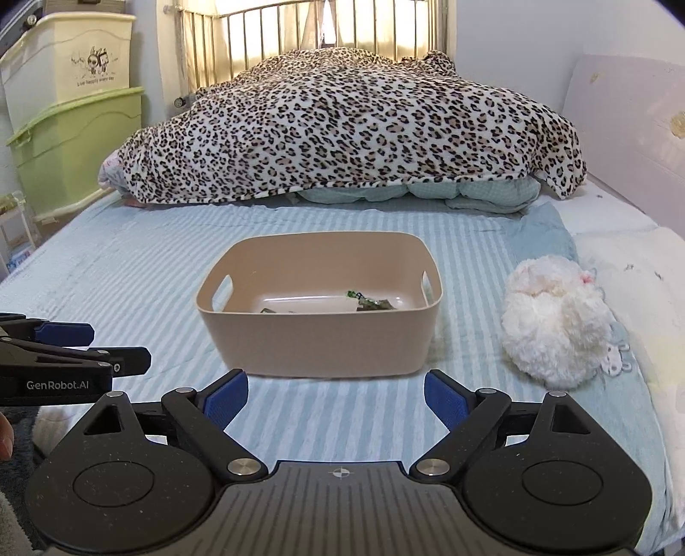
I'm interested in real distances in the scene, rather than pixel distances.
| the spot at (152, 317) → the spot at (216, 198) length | 18.8 inches |
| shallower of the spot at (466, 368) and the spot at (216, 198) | the spot at (466, 368) |
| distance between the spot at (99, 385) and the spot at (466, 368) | 15.5 inches |
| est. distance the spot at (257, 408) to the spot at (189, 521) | 13.4 inches |
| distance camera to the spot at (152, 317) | 19.2 inches |
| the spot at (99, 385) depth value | 5.1 inches |
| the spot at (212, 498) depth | 1.9 inches |
